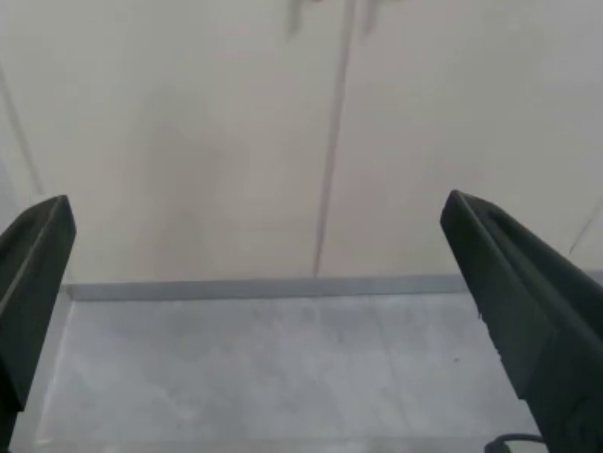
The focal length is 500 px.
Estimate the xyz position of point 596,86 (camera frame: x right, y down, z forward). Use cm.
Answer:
(35.3, -17.0, 67.2)

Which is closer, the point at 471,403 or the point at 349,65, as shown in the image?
the point at 349,65

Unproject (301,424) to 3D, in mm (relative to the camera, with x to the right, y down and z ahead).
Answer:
(-3, 300, 766)

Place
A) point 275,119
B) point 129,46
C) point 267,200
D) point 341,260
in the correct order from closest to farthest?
point 129,46 → point 275,119 → point 267,200 → point 341,260

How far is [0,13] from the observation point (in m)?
0.494

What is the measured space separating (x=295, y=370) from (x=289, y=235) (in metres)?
0.232

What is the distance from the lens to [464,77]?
0.635 m

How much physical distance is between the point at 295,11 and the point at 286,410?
22.32 inches

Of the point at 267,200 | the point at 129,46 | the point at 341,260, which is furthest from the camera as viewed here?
the point at 341,260

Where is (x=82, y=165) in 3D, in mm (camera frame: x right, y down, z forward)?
(-292, -82, 633)

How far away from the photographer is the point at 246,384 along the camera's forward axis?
0.805 meters

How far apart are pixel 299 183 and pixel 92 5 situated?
1.124ft

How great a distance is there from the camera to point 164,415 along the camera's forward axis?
74.7cm

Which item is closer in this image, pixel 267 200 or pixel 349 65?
pixel 349 65

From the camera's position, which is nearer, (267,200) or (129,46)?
(129,46)

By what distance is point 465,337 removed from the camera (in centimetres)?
91.9

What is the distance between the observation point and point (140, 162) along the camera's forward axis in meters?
0.643

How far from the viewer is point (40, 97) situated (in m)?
0.563

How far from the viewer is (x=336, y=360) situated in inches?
33.69

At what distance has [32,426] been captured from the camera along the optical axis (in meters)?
0.692

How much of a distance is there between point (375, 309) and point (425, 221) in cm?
22.6

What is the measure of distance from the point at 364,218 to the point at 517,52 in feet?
0.935

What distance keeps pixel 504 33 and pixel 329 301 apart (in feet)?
1.717
